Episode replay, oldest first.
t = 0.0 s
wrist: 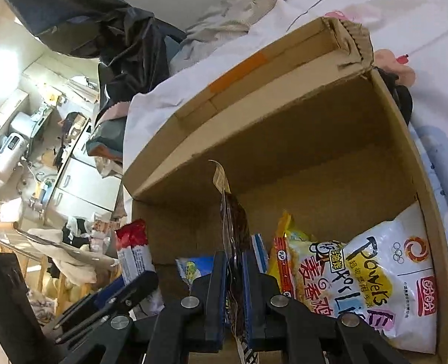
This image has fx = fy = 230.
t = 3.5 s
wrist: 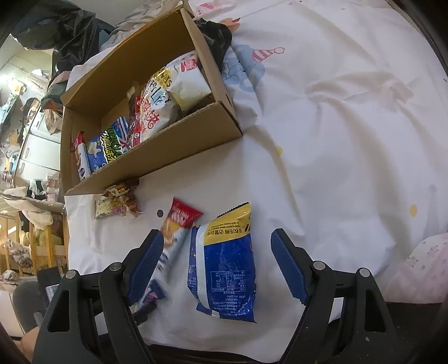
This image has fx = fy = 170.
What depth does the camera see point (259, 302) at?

5.5 in.

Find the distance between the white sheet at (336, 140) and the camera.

5.5 in.

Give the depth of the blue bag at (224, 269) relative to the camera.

5.3 in.

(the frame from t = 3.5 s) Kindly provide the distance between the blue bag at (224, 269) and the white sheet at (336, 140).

6.4 in.

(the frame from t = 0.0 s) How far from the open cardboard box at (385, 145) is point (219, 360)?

9.7 in.

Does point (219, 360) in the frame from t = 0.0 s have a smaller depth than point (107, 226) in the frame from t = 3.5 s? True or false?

True.

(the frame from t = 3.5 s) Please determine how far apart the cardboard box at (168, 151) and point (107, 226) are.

8.0 in.

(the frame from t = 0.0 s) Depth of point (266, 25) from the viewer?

22.4 in.

